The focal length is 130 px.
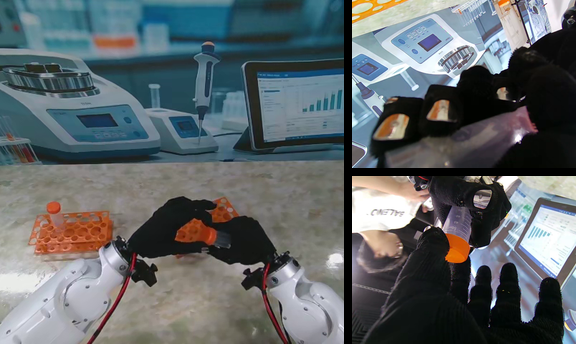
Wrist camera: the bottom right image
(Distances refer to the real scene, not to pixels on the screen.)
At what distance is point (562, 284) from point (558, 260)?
0.367ft

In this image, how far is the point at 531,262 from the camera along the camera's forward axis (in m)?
0.668

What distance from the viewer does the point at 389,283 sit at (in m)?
2.992

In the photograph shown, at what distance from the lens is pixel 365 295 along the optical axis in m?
2.364

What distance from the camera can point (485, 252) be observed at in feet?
3.492

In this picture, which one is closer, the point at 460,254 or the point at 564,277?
the point at 460,254

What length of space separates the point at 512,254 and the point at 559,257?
28.3cm

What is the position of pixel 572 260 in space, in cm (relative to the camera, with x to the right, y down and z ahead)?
(46.0, 0.3, 49.9)

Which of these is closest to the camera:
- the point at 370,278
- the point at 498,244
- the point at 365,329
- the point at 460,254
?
the point at 460,254

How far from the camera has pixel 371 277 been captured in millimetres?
2875

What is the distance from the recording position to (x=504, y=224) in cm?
97.1

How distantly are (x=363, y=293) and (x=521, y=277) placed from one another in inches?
108.21

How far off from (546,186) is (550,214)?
5.96 inches

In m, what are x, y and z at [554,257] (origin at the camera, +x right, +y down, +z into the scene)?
(0.429, -0.013, 0.572)

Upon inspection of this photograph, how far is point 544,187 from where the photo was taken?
2.011 feet

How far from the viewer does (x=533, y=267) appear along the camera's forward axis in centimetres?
64.4

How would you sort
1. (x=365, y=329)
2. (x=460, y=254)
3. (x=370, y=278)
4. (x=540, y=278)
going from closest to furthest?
1. (x=460, y=254)
2. (x=540, y=278)
3. (x=365, y=329)
4. (x=370, y=278)

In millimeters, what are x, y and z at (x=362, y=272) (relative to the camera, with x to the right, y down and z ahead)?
(-2153, 271, 2873)

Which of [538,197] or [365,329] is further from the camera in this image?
[365,329]

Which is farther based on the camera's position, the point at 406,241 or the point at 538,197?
the point at 406,241

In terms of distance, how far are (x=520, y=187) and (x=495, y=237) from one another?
414 millimetres

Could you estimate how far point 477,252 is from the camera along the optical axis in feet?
3.829

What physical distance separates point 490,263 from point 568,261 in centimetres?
50.8
